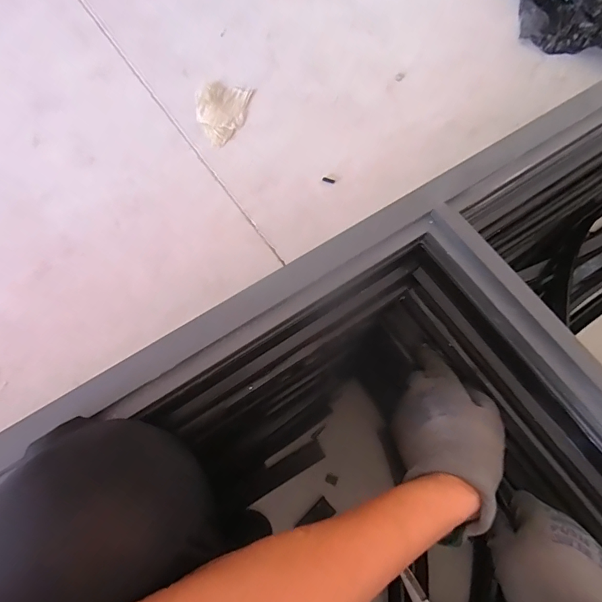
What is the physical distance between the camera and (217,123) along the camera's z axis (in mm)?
885

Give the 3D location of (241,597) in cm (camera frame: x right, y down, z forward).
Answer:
(-3.1, 15.2, 21.3)

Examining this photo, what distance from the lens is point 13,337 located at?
2.261 ft

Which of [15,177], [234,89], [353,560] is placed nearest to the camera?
[353,560]

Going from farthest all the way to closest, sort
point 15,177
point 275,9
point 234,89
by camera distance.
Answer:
point 275,9 > point 234,89 > point 15,177

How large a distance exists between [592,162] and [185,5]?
3.429 feet

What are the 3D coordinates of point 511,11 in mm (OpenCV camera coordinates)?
(548, -752, 1077)

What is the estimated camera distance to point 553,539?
29.7cm

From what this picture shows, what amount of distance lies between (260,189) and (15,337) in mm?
503

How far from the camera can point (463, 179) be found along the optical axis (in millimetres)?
375

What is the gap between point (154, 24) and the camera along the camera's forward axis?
3.341ft

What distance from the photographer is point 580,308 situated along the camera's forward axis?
2.554 feet

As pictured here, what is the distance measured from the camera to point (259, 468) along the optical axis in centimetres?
62.6

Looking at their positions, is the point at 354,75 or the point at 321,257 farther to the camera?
the point at 354,75

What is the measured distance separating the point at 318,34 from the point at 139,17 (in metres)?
0.442

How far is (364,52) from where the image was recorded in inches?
39.69

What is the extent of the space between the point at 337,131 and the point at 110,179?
0.477 m

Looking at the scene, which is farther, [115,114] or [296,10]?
[296,10]

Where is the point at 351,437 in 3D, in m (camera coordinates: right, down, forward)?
(0.079, 0.211, 0.641)

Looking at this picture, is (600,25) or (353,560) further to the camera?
(600,25)

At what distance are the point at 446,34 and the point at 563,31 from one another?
0.273 m

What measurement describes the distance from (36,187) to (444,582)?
978 mm

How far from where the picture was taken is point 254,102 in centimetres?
91.3
